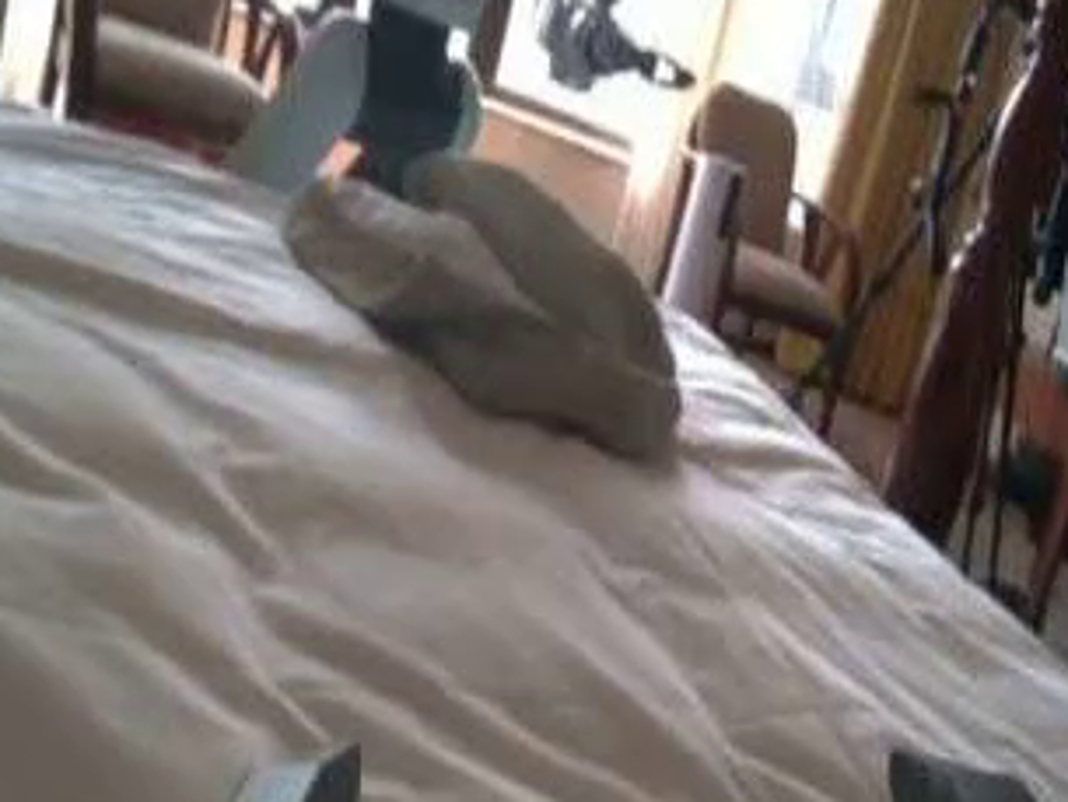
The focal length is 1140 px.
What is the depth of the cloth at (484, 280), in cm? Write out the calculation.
Real span ≈ 44.5 cm
Endpoints: (366, 185), (675, 433)
Apparent span = √((675 - 366)² + (433 - 185)²) = 396 px
Depth = focal length × real span / apparent span = 1140 × 44.5 / 396 = 128.1 cm
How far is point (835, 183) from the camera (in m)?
5.070
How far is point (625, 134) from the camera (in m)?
4.865
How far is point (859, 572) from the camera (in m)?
1.009
